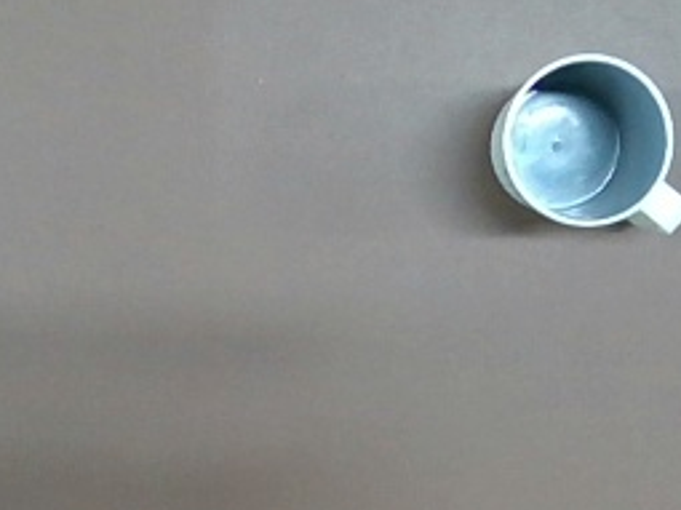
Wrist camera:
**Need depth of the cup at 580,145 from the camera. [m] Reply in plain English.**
From the viewpoint of this photo, the cup at 580,145 is 0.582 m away.

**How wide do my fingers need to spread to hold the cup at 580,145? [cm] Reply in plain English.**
The real-world width of the cup at 580,145 is close to 9.4 cm.

